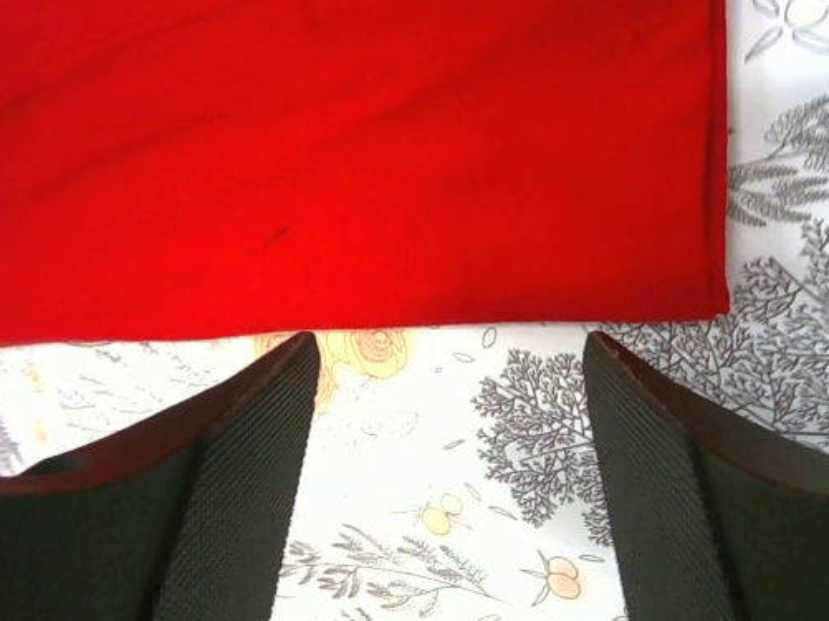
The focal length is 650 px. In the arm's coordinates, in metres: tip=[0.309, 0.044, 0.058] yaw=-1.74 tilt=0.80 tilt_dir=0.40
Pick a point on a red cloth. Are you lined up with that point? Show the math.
Red cloth: pixel (320, 91)
Where the gripper would land if lowered straight down: (523, 302)
Gap right in the image ~ -0.068 m
Gap up in the image ~ 0.058 m
Image right, in the arm's axes = (cos(yaw), sin(yaw)) = (cos(-1.74), sin(-1.74)) = (-0.168, -0.986)
Image up, in the arm's axes = (-sin(yaw), cos(yaw)) = (0.986, -0.168)
Move = gap right * image right + gap up * image up = -0.068 * (-0.168, -0.986) + 0.058 * (0.986, -0.168) = (0.069, 0.057) m
New position = tip + move = (0.309, 0.044) + (0.069, 0.057) = (0.378, 0.101) m
Distance to move = sqrt(0.069**2 + 0.057**2) = 0.089 m
Lined up (within 0.02 m)? 0.089 >= 0.02, so no
